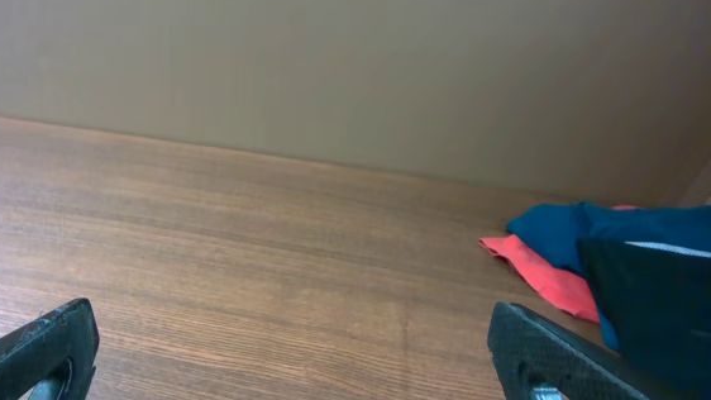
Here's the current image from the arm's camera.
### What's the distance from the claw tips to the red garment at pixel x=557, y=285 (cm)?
40.2 centimeters

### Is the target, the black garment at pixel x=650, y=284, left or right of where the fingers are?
right

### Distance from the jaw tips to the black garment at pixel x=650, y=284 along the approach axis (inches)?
8.1 inches

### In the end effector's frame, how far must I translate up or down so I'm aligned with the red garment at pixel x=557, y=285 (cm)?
down by 19.8 centimeters

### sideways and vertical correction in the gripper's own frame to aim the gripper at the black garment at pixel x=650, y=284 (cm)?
right by 29.6 centimeters / down by 16.1 centimeters

